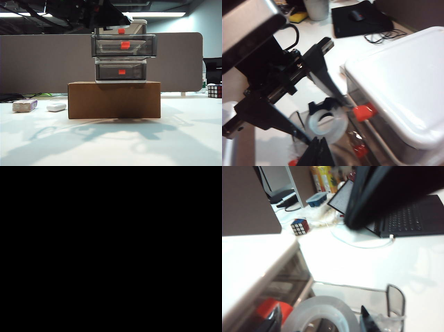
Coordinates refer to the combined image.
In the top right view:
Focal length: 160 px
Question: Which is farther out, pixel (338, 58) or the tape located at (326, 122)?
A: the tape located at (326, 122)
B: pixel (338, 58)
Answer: B

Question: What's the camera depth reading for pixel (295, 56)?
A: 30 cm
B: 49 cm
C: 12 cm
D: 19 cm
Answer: D

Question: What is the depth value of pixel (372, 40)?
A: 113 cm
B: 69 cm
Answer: B

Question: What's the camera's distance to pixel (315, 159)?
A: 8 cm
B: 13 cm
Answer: A

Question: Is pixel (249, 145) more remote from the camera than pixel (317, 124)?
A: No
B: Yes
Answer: B

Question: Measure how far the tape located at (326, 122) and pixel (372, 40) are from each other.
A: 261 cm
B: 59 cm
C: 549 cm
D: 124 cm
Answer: B

